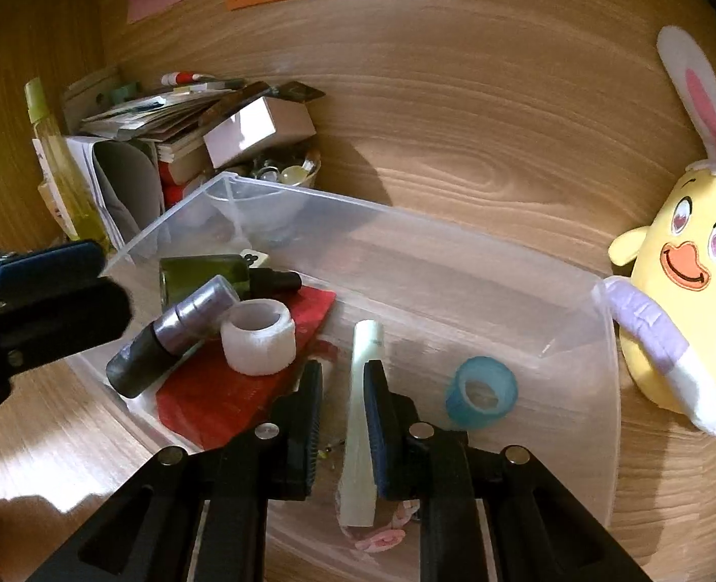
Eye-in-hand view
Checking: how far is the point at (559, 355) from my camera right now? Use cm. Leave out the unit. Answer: 18.6
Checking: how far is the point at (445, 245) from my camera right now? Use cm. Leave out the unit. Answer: 16.6
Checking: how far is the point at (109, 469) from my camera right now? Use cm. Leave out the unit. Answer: 12.3
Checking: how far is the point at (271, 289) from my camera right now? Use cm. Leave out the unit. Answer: 19.5
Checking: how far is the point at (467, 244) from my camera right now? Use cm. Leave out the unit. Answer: 16.1
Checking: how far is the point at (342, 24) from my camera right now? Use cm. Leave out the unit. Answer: 18.9
